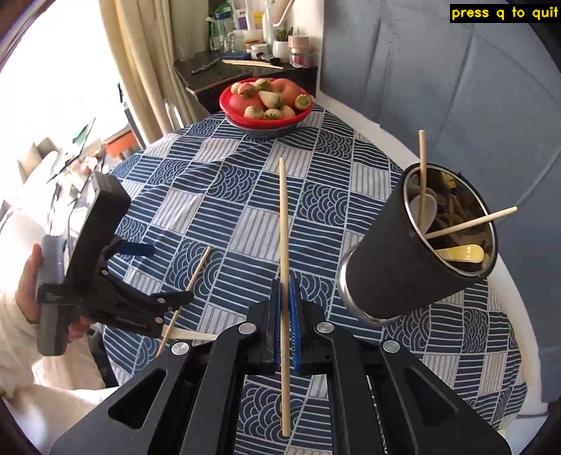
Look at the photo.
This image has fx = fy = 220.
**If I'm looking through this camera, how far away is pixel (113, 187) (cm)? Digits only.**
12.7

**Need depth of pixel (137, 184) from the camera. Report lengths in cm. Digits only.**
35.5

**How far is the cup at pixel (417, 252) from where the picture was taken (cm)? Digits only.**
11.5

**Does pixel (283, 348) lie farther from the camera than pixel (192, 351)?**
Yes.

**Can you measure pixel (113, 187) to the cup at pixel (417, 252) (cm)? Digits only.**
21.9

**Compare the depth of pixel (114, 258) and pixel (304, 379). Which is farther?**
pixel (114, 258)

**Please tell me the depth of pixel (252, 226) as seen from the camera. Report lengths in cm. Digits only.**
30.2

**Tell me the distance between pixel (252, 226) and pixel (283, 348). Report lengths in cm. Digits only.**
21.0

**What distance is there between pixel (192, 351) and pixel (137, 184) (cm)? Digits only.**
40.6

